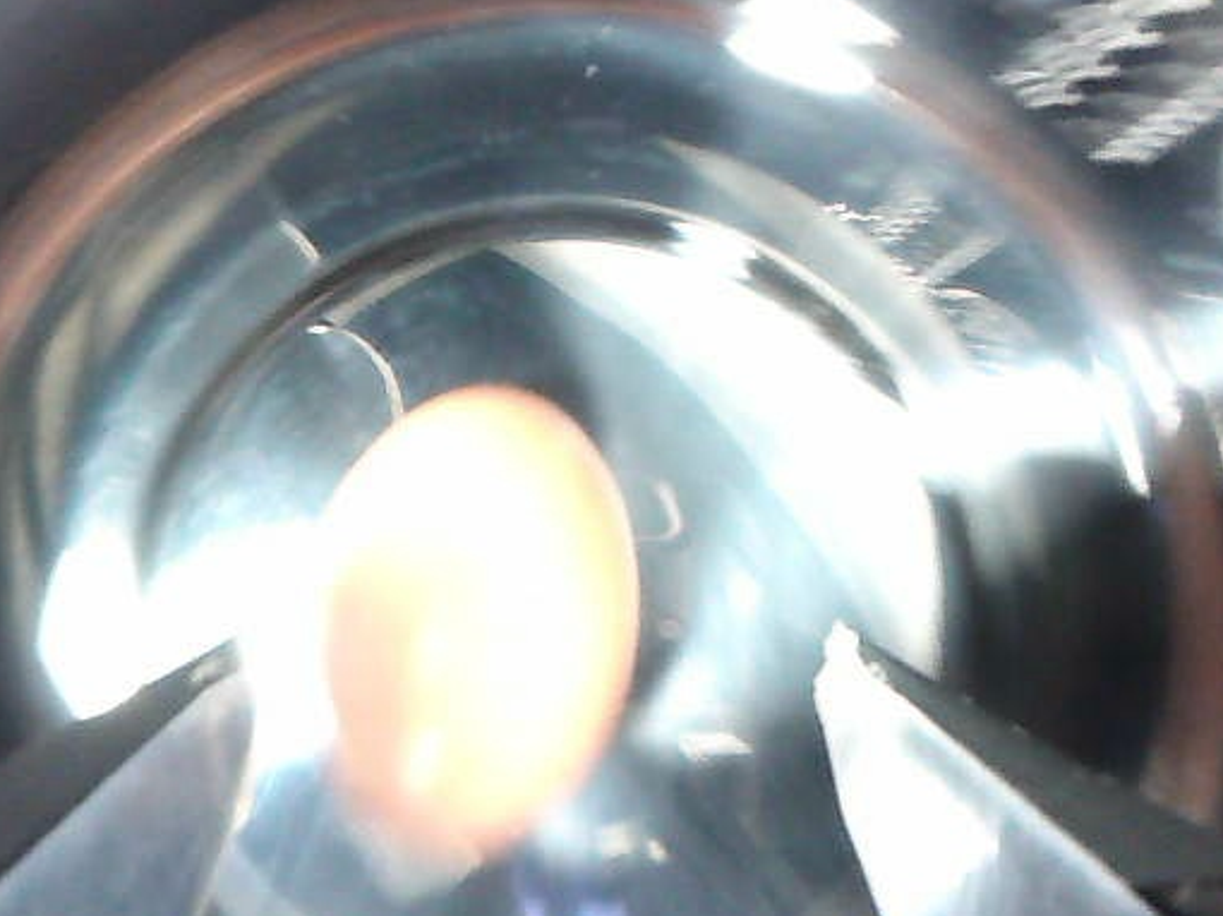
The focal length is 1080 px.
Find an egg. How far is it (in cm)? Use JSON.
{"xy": [480, 622], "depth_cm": 12.1}
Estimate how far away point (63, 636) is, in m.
0.18
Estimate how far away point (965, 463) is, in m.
0.18
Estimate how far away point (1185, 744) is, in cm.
15.5
